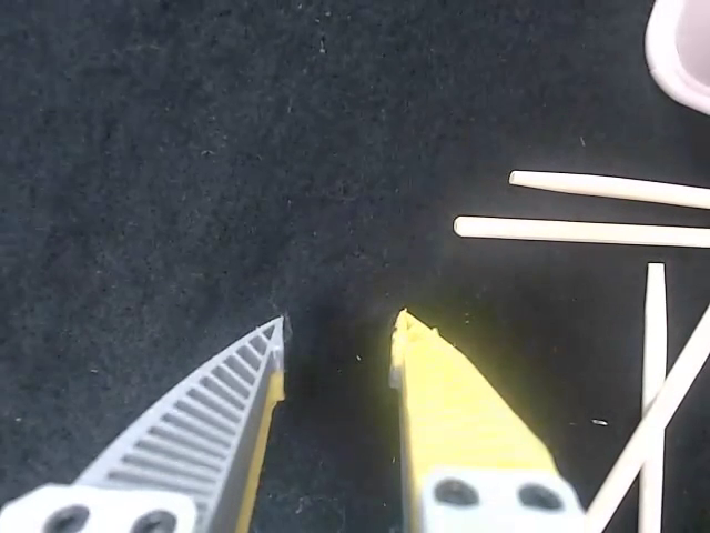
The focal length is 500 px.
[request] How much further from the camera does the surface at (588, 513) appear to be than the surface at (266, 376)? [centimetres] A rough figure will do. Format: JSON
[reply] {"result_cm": 4}
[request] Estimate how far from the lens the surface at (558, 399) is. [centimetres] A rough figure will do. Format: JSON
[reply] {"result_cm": 15}
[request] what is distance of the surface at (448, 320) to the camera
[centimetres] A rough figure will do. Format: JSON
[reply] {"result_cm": 15}
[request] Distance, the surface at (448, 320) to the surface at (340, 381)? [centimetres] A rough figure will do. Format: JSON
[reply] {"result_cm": 4}
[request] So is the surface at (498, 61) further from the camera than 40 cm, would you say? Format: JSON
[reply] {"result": false}
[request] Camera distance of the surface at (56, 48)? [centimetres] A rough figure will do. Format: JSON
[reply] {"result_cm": 14}
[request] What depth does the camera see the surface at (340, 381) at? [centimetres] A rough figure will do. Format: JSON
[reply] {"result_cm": 14}
